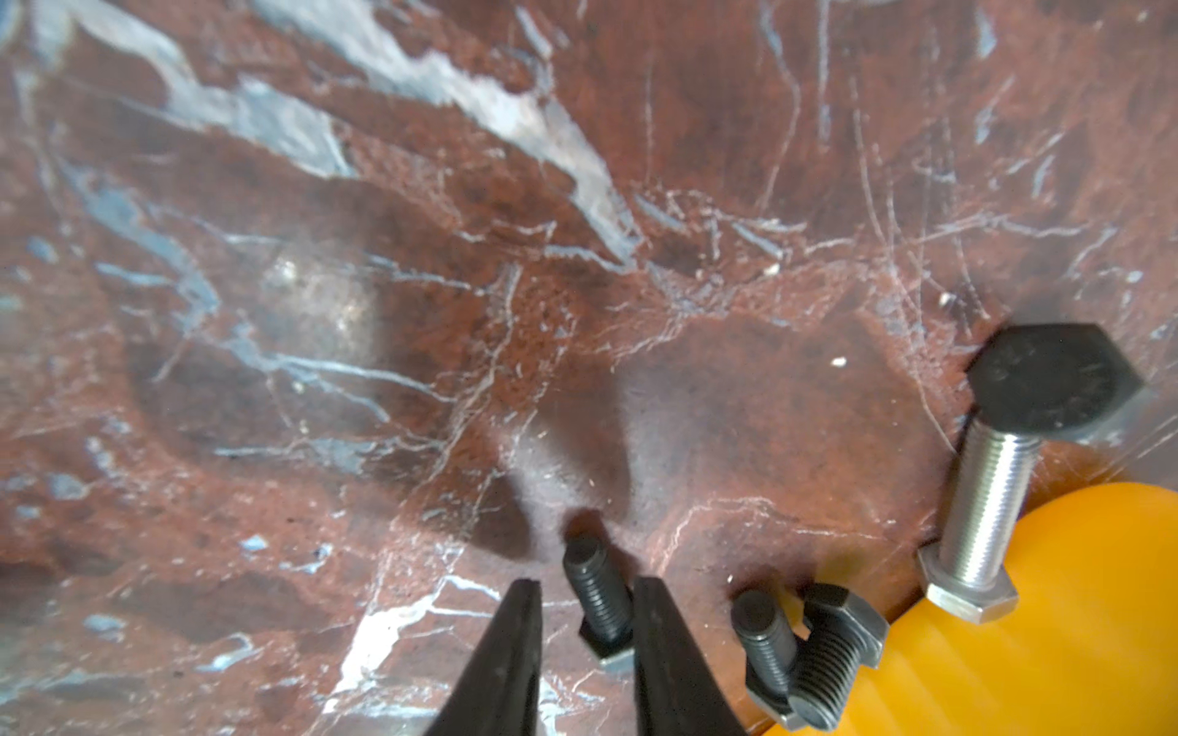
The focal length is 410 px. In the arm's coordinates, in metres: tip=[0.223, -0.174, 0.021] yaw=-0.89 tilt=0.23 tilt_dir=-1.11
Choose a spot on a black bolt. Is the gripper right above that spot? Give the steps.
Black bolt: pixel (599, 599)
Where the gripper would land: (584, 590)
Gap right in the picture ≈ 0.003 m
Gap up in the picture ≈ -0.003 m
Picture right, in the arm's axes = (cos(yaw), sin(yaw)) = (cos(-0.89), sin(-0.89)) = (0.629, -0.777)
Picture up, in the arm's axes = (-sin(yaw), cos(yaw)) = (0.777, 0.629)
Move = gap right * picture right + gap up * picture up = 0.003 * (0.629, -0.777) + (-0.003) * (0.777, 0.629) = (0.000, -0.004) m
New position = tip + move = (0.223, -0.174) + (0.000, -0.004) = (0.223, -0.178) m
Length of the move = sqrt(0.000^2 + (-0.004)^2) = 0.004 m
Lined up (within 0.02 m)? 0.004 < 0.02, so yes
